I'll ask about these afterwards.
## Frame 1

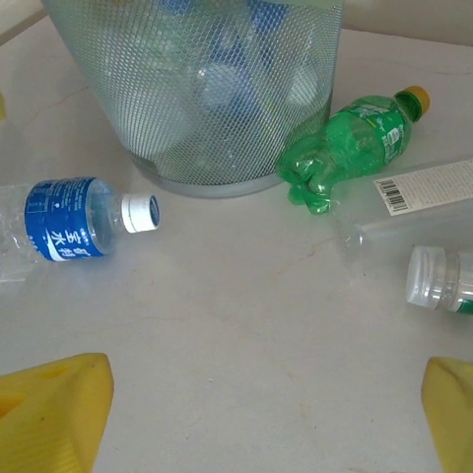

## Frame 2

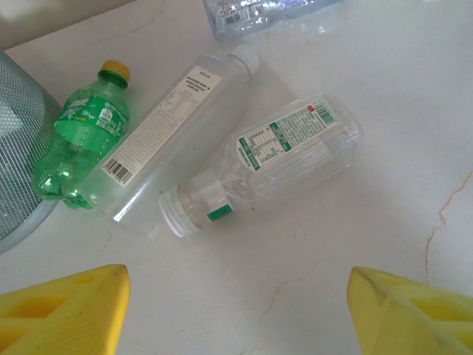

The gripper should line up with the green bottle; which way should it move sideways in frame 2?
left
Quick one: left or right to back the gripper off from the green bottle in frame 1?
left
